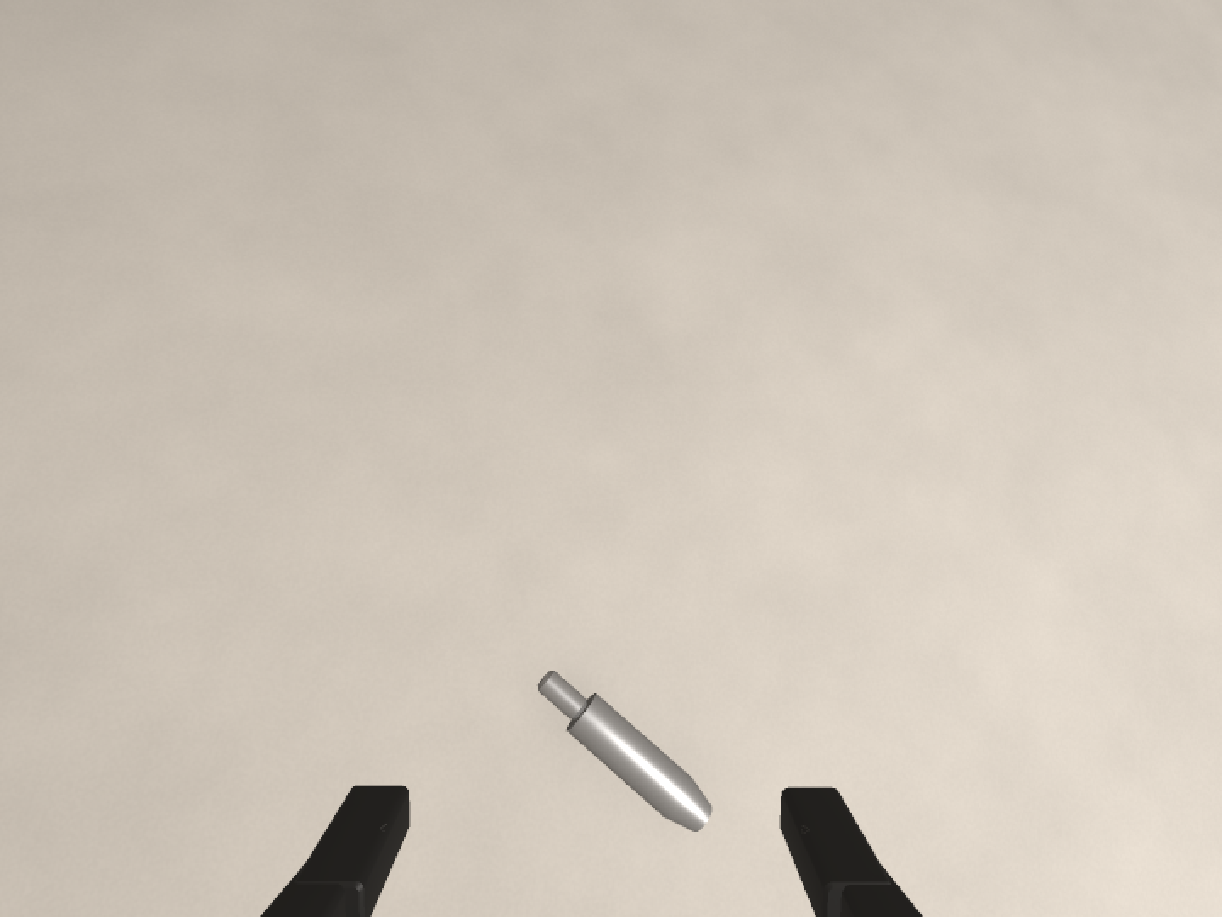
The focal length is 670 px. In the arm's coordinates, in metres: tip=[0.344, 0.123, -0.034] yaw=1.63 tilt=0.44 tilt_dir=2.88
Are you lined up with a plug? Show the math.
Plug: at (628, 754)
Where the gripper would land: (570, 770)
Error right in the picture ≈ 0.011 m
Error up in the picture ≈ 0.004 m
Picture right, in the arm's axes = (cos(yaw), sin(yaw)) = (cos(1.63), sin(1.63)) = (-0.059, 0.998)
Picture up, in the arm's axes = (-sin(yaw), cos(yaw)) = (-0.998, -0.059)
Move = error right × picture right + error up × picture up = 0.011 × (-0.059, 0.998) + 0.004 × (-0.998, -0.059) = (-0.005, 0.011) m
Target = tip + move = (0.344, 0.123) + (-0.005, 0.011) = (0.339, 0.134) m
Length of the move = √((-0.005)² + 0.011²) = 0.012 m
Lined up (within 0.02 m)? 0.012 < 0.02, so yes
